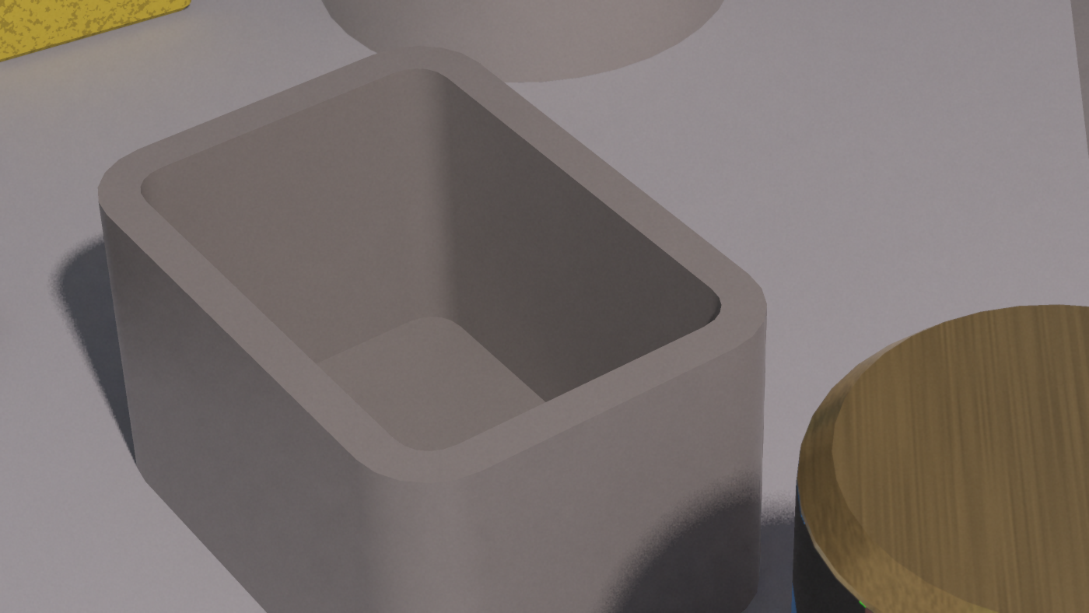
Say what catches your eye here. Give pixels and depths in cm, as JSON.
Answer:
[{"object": "bin", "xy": [442, 342], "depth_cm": 56.4}]

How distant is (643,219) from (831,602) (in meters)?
0.157

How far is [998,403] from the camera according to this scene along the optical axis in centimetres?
36.3

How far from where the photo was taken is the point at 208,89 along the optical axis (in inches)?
25.12

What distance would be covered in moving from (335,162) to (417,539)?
103 millimetres

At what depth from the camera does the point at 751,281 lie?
48.5cm

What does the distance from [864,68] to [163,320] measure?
0.650ft

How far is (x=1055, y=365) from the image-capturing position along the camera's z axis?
369 mm

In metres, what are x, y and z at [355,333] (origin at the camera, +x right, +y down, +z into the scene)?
(-0.035, 0.005, 0.562)

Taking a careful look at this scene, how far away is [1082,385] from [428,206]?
0.210m

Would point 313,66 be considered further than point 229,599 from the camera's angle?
Yes

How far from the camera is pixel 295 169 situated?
0.532 metres

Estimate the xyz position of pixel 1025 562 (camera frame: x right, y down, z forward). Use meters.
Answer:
(0.055, 0.029, 0.341)

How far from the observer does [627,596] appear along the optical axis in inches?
19.20

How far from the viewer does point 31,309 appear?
0.580 meters

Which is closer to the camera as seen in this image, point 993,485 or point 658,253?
point 993,485

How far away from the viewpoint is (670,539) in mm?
487

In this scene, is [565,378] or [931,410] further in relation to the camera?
[565,378]
